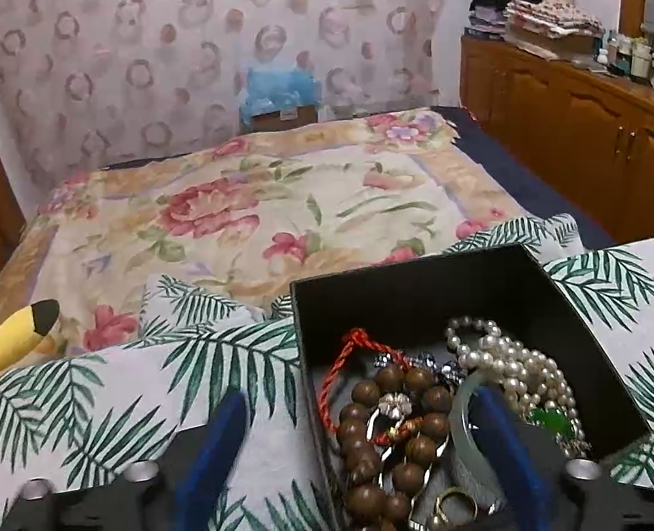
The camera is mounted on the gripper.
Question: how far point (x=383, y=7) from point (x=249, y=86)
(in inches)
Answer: Straight line: 29.7 inches.

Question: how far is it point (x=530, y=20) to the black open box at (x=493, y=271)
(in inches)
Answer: My estimate is 65.1 inches.

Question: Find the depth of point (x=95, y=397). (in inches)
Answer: It's 8.5 inches away.

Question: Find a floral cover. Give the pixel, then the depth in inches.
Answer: (x=265, y=210), 36.4 inches

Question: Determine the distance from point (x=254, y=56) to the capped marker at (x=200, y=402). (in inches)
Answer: This image doesn't seem to have a capped marker in it.

